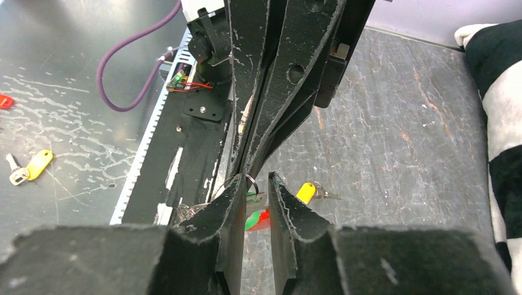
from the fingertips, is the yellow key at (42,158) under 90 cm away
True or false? true
